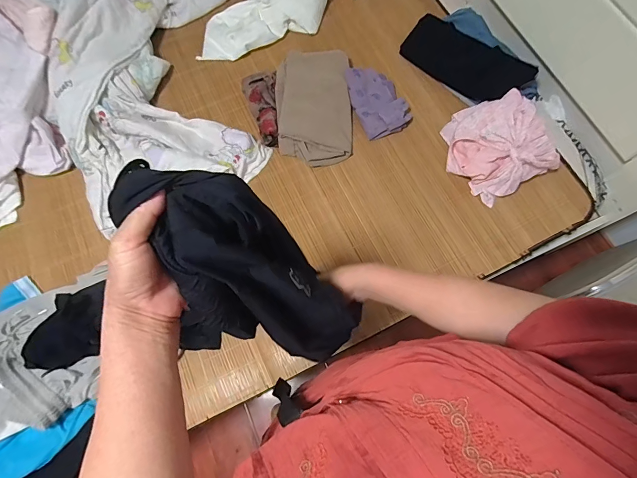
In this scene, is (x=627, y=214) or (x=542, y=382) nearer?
(x=542, y=382)

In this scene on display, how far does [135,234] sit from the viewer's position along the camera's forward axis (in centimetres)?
29.5

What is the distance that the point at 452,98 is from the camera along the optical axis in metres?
1.03

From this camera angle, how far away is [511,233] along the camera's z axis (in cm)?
90.8

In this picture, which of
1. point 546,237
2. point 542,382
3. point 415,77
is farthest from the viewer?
point 415,77

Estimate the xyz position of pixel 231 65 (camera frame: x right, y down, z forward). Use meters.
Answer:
(-0.266, -0.536, 1.110)

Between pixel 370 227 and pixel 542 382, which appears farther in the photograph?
pixel 370 227

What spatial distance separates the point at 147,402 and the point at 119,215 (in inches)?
6.03

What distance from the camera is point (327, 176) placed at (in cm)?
99.4

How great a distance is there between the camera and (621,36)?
2.708ft

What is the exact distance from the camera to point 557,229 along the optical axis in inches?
36.18

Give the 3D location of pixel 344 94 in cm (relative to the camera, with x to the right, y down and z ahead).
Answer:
(7.7, -41.9, 102.6)

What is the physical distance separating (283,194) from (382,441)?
81.3cm

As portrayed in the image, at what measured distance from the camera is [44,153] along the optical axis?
38.89 inches

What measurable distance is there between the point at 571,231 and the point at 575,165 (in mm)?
205

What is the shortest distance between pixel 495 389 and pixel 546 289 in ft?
4.36

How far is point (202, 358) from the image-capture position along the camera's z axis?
853 mm

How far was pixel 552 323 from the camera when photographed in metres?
0.30

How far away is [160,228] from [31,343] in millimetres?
733

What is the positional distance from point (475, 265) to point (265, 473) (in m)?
0.80

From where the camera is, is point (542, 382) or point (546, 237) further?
point (546, 237)

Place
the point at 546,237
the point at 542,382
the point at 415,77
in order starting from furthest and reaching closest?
the point at 415,77, the point at 546,237, the point at 542,382

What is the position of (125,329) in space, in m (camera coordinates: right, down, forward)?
(-0.158, 0.075, 0.299)
